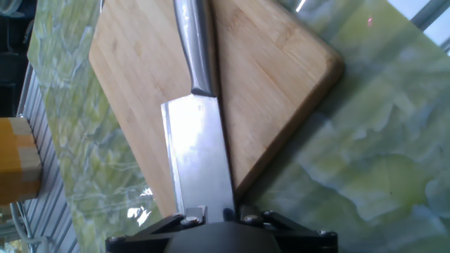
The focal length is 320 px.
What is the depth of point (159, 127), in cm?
33.8
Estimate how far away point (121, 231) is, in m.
0.450
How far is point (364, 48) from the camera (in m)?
0.196
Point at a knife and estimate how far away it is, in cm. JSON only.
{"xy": [191, 112], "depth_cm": 24.8}
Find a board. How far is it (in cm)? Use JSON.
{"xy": [282, 67], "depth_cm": 22.0}
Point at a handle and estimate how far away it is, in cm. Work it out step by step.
Position in the image: (193, 11)
Edge pixels: (183, 50), (214, 45)
Apparent size = √((214 − 183)² + (50 − 45)²) = 31 px
True size ≈ 2.7 cm
Depth = focal length × true size ÷ apparent size = 320 × 2.7 ÷ 31 = 27.9 cm
